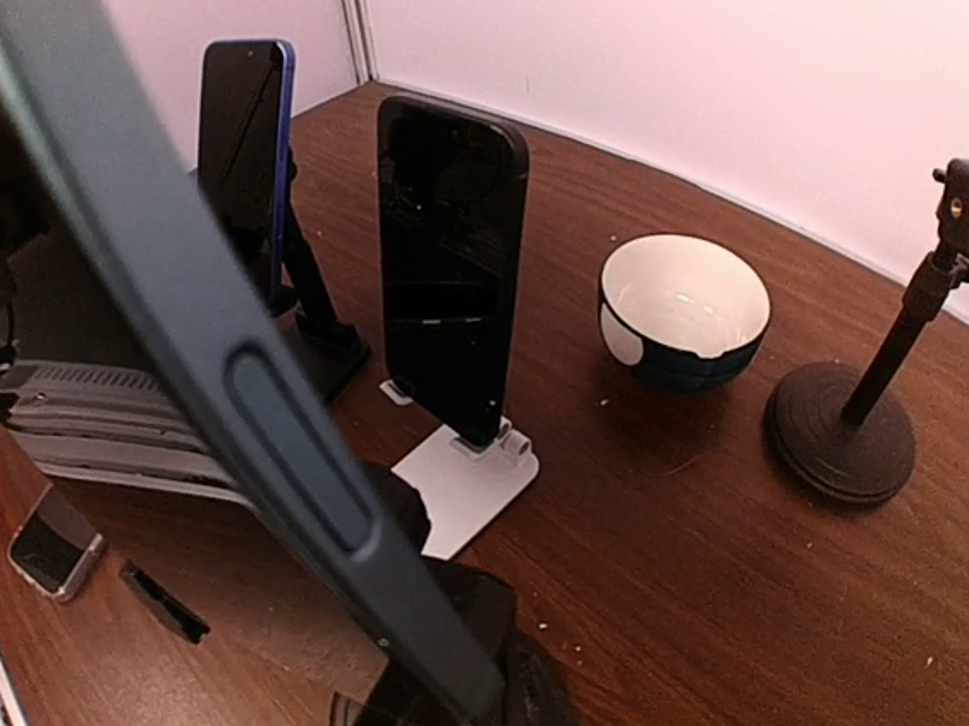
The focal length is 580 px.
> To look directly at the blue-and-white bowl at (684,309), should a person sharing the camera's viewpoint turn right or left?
right
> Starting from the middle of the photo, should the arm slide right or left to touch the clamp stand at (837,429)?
right
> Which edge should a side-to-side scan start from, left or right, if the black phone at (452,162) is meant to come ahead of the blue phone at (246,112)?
right
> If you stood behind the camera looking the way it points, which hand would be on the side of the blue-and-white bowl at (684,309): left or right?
right
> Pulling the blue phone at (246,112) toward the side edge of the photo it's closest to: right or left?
left
